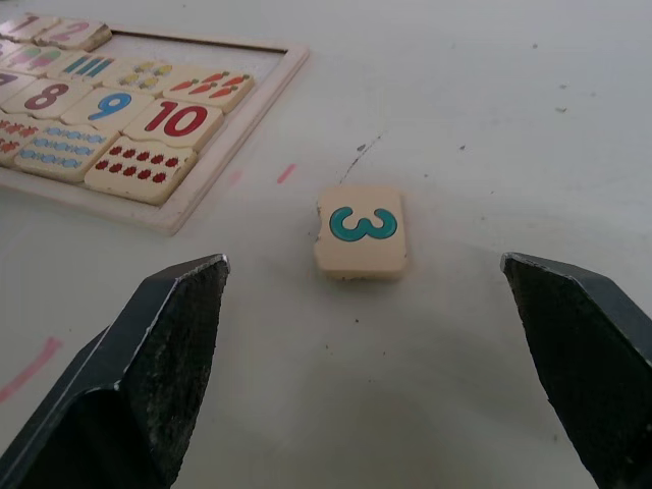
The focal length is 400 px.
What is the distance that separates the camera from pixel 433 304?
11.1 cm

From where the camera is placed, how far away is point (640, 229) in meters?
0.12

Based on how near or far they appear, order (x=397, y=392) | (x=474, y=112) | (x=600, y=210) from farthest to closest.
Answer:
(x=474, y=112)
(x=600, y=210)
(x=397, y=392)

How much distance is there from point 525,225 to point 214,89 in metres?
0.14

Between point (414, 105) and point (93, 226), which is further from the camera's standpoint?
point (414, 105)

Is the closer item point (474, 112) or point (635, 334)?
point (635, 334)

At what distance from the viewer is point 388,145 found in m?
0.15

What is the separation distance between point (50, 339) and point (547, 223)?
153 millimetres

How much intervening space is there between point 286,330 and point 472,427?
0.05 metres

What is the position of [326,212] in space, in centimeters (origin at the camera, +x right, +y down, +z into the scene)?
(0.0, -1.0, 12.7)

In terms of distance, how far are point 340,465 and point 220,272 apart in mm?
53

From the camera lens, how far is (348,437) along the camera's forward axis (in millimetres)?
92

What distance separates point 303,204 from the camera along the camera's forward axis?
0.456 ft

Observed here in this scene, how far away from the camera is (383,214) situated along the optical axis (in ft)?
0.42

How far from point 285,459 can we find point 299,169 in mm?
98

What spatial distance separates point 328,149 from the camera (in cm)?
15.5

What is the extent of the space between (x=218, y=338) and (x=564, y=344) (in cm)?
8.3

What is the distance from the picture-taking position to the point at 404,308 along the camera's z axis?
4.36 inches

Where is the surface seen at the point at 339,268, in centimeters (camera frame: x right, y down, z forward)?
(0.4, 0.7, 11.5)

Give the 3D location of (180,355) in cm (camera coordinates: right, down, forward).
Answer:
(-2.6, 2.0, 7.2)

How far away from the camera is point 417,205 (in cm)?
13.3

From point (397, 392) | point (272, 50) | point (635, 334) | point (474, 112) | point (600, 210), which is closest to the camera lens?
point (635, 334)

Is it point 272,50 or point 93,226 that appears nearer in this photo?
point 93,226
